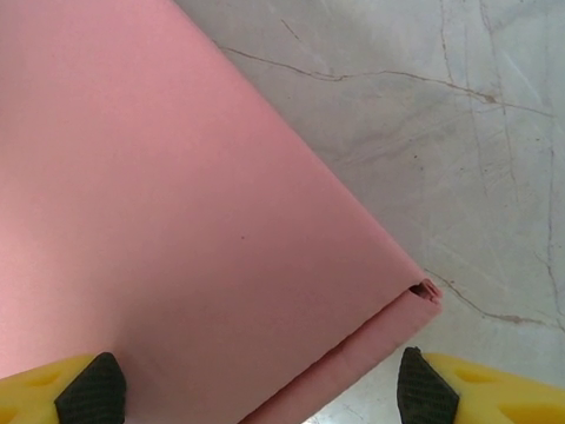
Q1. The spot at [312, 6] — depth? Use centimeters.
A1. 11.9 cm.

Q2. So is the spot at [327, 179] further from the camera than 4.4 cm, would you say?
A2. Yep.

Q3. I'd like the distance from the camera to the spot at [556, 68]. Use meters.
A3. 0.112 m.

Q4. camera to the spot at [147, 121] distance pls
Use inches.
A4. 3.3 in.

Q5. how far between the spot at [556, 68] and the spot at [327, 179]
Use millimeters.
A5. 67 mm.

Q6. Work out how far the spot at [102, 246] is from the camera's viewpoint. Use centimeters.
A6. 8.9 cm.

